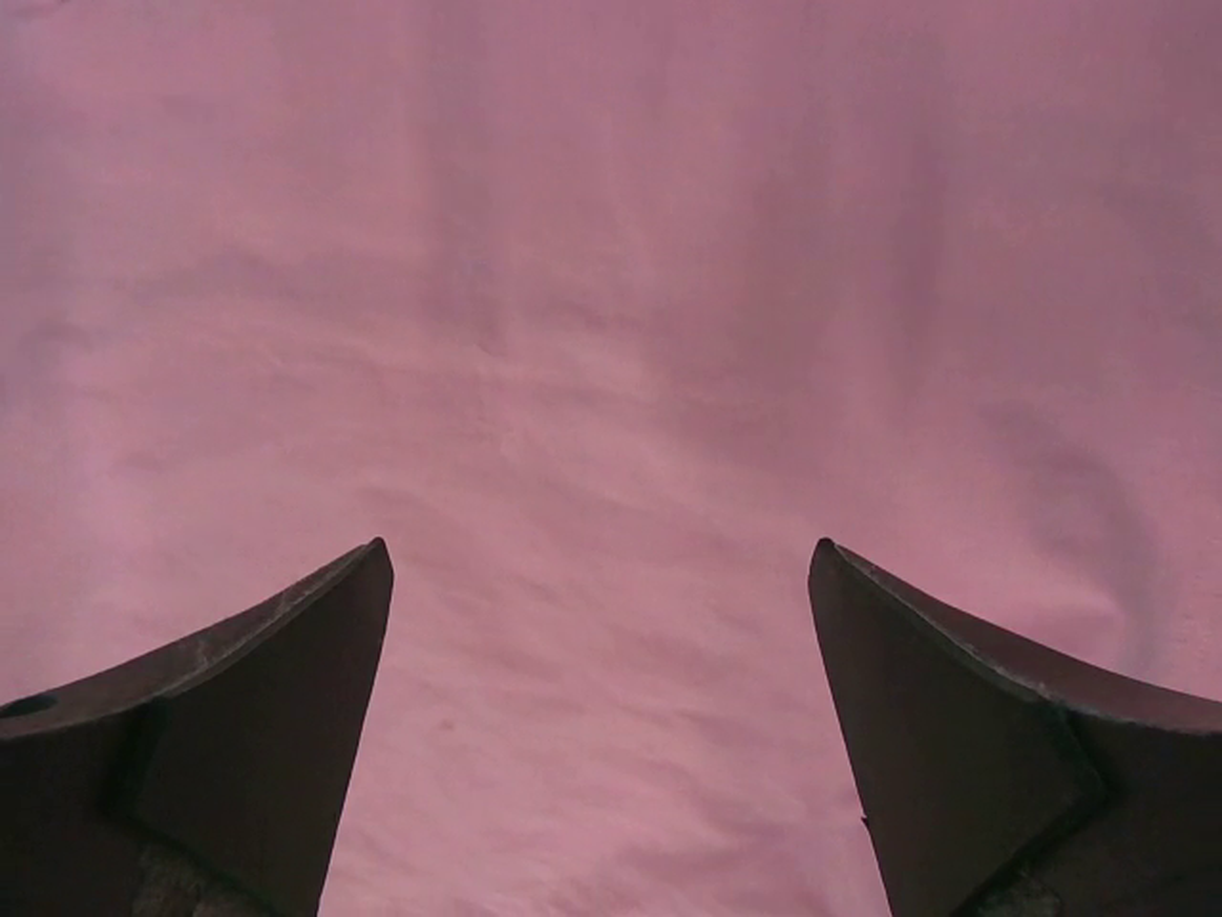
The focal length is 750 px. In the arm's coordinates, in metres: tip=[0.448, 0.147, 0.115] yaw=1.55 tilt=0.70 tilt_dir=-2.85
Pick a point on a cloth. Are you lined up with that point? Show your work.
Cloth: at (600, 304)
Going straight down, the gripper lands at: (679, 461)
Gap right in the image ≈ -0.026 m
Gap up in the image ≈ 0.050 m
Image right, in the arm's axes = (cos(yaw), sin(yaw)) = (cos(1.55), sin(1.55)) = (0.021, 1.000)
Image up, in the arm's axes = (-sin(yaw), cos(yaw)) = (-1.000, 0.021)
Move = gap right × image right + gap up × image up = -0.026 × (0.021, 1.000) + 0.050 × (-1.000, 0.021) = (-0.051, -0.025) m
Target = tip + move = (0.448, 0.147) + (-0.051, -0.025) = (0.397, 0.122) m
Length of the move = √((-0.051)² + (-0.025)²) = 0.057 m
Lined up (within 0.02 m)? 0.057 ≥ 0.02, so no
